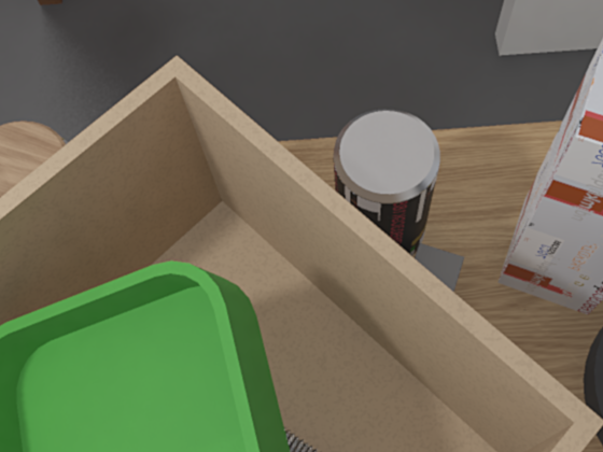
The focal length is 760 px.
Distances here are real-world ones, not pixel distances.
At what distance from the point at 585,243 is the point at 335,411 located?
201 millimetres

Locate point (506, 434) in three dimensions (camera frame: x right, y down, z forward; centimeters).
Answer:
(12.3, 12.5, 45.2)

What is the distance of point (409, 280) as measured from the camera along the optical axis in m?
0.38

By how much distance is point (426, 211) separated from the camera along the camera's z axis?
1.651 feet

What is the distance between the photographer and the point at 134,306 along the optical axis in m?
0.44

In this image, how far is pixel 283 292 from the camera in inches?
21.92

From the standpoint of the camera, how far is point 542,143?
0.59 metres

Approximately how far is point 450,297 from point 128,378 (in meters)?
0.19

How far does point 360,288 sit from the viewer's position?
1.528ft

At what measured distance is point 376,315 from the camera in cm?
48.4

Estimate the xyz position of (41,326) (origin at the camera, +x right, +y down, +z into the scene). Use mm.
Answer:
(-144, 56, 432)

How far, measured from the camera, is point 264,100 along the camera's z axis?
56.63 inches

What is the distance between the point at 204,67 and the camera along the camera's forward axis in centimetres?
147.6

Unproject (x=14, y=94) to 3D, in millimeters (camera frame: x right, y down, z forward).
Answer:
(-544, -251, 1478)

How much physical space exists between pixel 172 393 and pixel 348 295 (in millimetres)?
136

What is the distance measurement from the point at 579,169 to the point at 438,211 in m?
0.20
